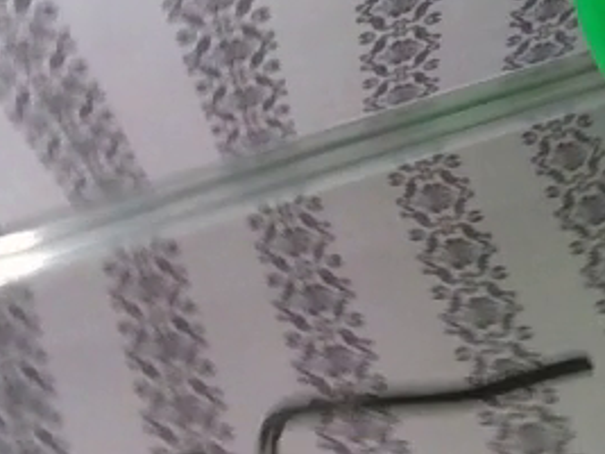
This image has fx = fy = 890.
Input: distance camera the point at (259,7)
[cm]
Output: 66.7 centimeters
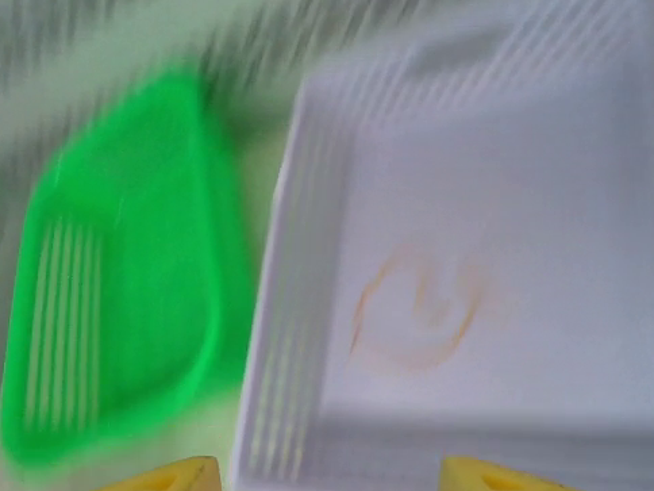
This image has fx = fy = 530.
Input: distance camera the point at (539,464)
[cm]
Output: 30.7 centimeters
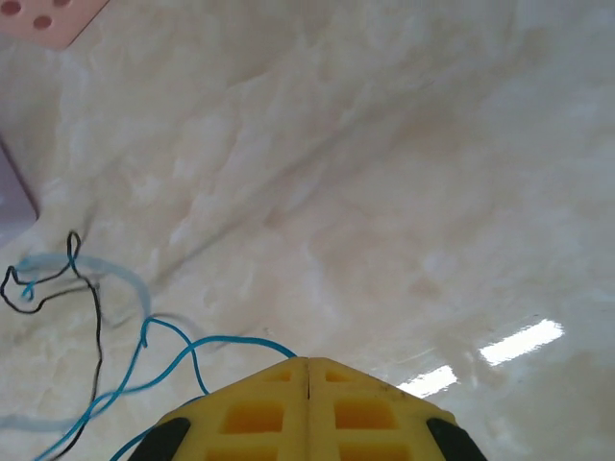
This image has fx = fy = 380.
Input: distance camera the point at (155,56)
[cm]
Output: 19.2 centimeters
